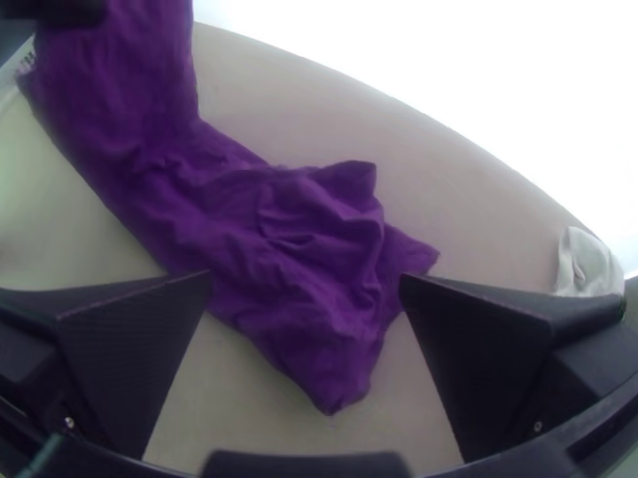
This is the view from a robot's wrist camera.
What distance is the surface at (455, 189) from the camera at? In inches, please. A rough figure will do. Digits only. 14
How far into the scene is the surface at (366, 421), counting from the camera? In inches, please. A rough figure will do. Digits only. 10
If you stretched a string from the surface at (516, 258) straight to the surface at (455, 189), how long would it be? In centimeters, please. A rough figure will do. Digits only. 12
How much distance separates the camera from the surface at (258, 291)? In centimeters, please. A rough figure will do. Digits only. 24
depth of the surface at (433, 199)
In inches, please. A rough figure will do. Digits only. 13
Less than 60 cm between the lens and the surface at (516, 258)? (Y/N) Y
